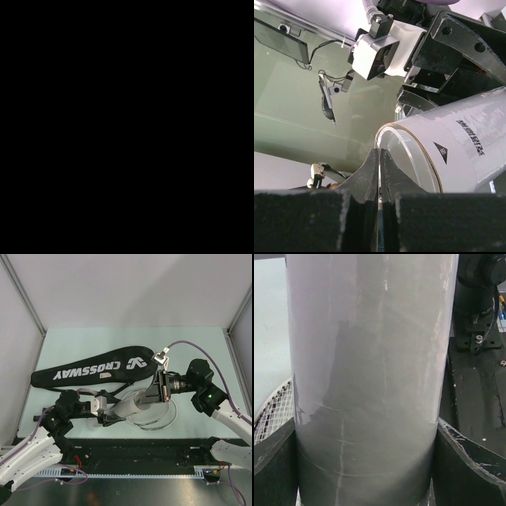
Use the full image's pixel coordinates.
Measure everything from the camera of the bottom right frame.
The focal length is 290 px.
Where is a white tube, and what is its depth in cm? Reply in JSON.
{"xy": [371, 348], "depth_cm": 8.7}
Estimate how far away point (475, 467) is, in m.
0.08
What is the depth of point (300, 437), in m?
0.11
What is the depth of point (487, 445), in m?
0.36
